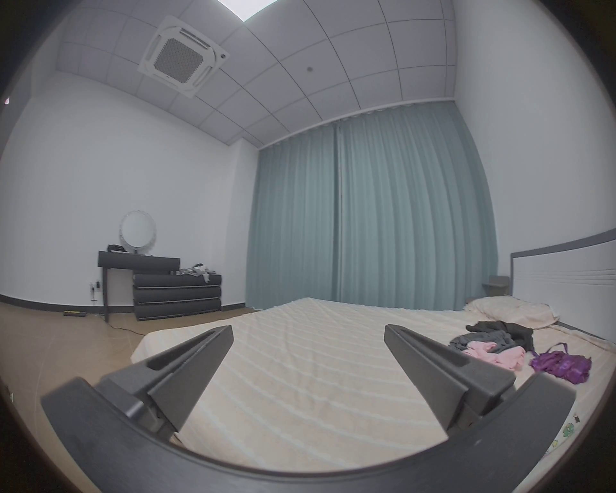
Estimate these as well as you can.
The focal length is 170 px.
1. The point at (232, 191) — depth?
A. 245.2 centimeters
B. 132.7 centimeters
A.
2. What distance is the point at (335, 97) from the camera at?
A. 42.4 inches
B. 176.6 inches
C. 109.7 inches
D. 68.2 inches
D.
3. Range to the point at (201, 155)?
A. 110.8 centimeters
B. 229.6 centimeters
B.
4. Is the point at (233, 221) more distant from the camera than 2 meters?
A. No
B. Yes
B.
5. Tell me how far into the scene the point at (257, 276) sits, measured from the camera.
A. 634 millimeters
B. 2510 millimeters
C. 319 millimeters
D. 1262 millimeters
B.
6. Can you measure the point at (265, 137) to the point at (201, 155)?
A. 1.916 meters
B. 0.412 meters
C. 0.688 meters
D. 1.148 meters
D.
